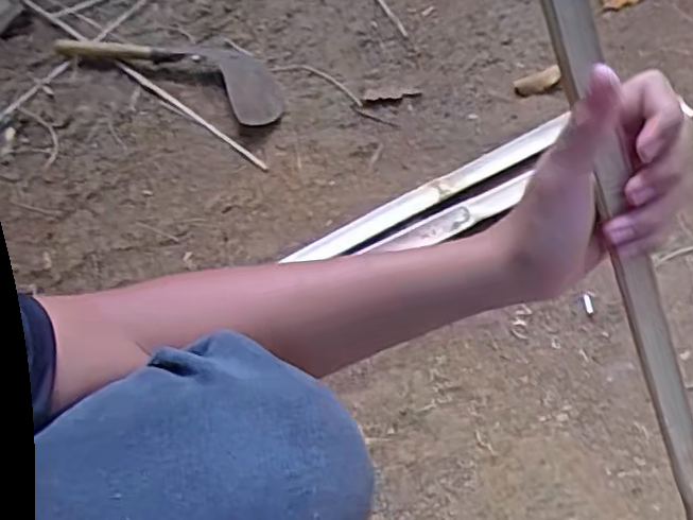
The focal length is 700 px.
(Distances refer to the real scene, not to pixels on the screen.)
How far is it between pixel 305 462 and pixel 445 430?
0.541 meters

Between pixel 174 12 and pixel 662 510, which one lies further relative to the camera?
pixel 174 12

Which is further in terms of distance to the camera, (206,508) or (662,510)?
(662,510)

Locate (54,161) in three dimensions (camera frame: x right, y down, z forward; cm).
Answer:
(-42.6, -14.3, 101.8)

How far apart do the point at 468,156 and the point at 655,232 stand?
0.667 m

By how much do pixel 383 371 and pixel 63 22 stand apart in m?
0.830

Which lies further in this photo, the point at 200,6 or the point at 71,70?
the point at 200,6

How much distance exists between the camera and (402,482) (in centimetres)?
76.1

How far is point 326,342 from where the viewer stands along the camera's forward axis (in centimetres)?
44.1

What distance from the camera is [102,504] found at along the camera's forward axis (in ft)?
0.911

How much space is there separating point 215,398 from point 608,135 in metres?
0.222

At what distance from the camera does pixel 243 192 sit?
978 mm

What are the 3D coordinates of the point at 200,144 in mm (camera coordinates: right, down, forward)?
(-216, -170, 1031)

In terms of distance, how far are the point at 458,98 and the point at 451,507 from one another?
24.74 inches

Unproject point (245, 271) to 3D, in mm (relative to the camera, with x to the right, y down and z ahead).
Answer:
(-63, 7, 438)

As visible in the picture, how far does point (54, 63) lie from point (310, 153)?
1.499 feet

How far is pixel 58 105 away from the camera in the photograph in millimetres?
1087

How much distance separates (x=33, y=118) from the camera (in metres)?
1.066

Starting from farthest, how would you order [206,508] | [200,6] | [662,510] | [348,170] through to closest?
[200,6] → [348,170] → [662,510] → [206,508]

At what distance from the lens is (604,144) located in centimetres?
33.9

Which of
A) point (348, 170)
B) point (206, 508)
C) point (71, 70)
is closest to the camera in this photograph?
point (206, 508)

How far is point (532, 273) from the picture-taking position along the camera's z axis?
0.386 metres

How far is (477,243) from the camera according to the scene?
0.392 meters
